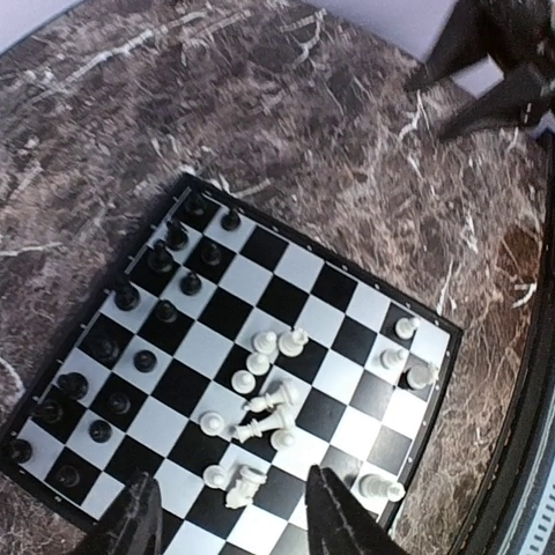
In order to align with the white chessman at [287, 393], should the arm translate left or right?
Easy: right.
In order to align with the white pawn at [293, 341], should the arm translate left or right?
Easy: right.
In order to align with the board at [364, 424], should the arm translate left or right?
Easy: right.
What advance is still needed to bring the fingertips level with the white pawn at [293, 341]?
Estimated 16.5 centimetres.
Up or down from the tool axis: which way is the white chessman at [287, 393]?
It's down in the gripper's frame.
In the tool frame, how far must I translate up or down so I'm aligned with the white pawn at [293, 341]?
Move 6.1 centimetres down.
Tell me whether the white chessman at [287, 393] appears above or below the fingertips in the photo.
The white chessman at [287, 393] appears above the fingertips in the photo.
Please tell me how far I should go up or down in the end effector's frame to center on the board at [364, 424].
It's 11.9 centimetres down.
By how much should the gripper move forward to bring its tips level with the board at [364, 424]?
Looks like 13.9 centimetres.
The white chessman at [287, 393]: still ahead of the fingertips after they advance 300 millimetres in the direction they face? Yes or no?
No
